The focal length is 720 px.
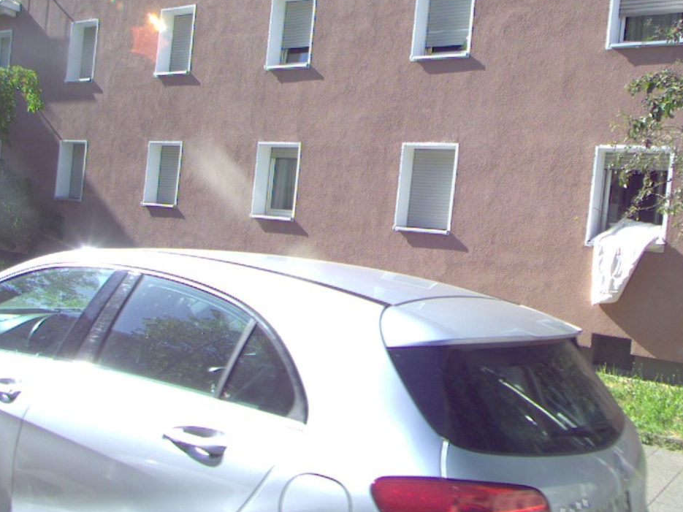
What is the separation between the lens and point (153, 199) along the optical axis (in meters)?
16.3

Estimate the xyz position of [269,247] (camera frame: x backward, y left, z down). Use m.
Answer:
(-13.81, 1.35, -0.15)

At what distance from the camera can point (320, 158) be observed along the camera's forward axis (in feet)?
43.2

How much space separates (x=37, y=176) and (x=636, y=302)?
14.8m

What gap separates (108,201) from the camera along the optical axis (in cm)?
1679

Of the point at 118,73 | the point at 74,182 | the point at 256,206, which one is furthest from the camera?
the point at 74,182

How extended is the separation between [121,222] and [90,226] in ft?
3.71

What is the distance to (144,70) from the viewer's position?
16338mm

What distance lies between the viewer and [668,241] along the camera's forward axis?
9.49 metres

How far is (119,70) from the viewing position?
55.1 feet

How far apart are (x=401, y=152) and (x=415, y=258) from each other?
5.72ft

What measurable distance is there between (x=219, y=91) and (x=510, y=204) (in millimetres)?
6854

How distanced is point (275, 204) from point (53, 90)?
7426 millimetres

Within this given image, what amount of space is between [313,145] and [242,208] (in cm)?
203

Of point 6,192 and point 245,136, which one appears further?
point 6,192

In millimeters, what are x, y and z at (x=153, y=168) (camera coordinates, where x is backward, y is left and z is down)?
(-16179, 4118, -1851)

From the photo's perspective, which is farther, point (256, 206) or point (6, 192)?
point (6, 192)

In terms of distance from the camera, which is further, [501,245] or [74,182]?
[74,182]

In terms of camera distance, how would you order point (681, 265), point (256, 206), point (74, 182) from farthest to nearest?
point (74, 182) → point (256, 206) → point (681, 265)

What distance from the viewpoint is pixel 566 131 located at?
10.4m

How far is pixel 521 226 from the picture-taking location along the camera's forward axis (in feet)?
35.4

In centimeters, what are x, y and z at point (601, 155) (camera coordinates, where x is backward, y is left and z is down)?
(-1021, -375, -139)

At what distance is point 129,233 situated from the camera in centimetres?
1633
